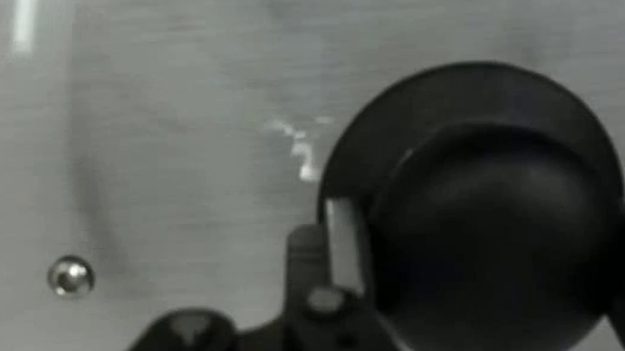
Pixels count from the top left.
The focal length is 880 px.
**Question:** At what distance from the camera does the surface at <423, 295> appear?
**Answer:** 15.4 centimeters.

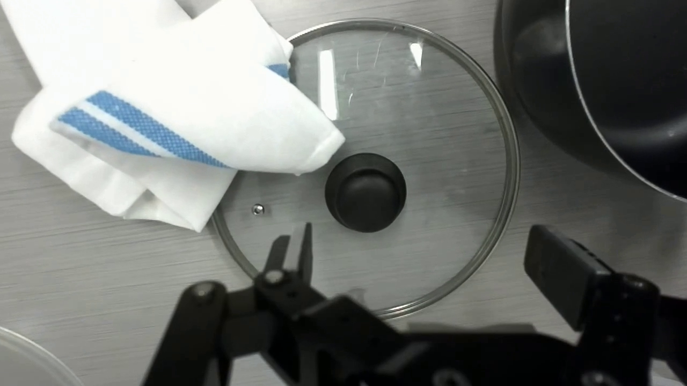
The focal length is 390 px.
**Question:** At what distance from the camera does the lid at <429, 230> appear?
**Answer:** 33.0 centimeters.

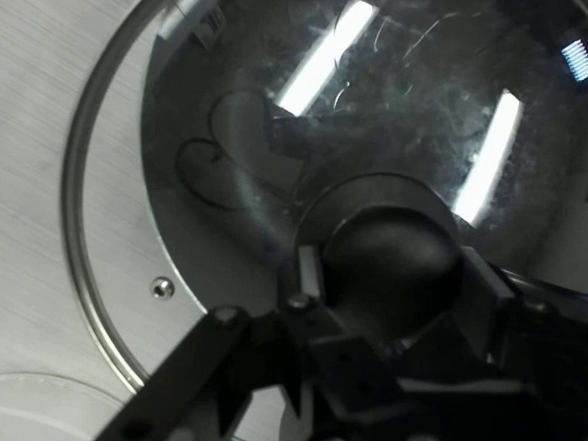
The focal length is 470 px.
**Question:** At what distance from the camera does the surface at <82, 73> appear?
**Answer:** 29.0 centimeters.

